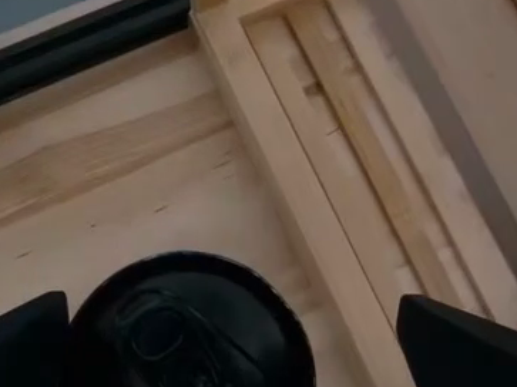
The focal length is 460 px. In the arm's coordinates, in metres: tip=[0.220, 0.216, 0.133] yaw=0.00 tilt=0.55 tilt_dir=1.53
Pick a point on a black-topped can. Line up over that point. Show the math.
Black-topped can: pixel (187, 373)
Where the gripper would land: (245, 319)
Gap right in the picture ~ -0.013 m
Gap up in the picture ~ -0.012 m
Picture right, in the arm's axes = (cos(yaw), sin(yaw)) = (cos(0.00), sin(0.00)) = (1.000, 0.000)
Picture up, in the arm's axes = (-sin(yaw), cos(yaw)) = (0.000, 1.000)
Move = gap right * picture right + gap up * picture up = -0.013 * (1.000, 0.000) + (-0.012) * (0.000, 1.000) = (-0.013, -0.012) m
Target = tip + move = (0.220, 0.216) + (-0.013, -0.012) = (0.207, 0.204) m
Length of the move = sqrt((-0.013)**2 + (-0.012)**2) = 0.018 m
Already lined up (within 0.02 m)? 0.018 < 0.02, so yes
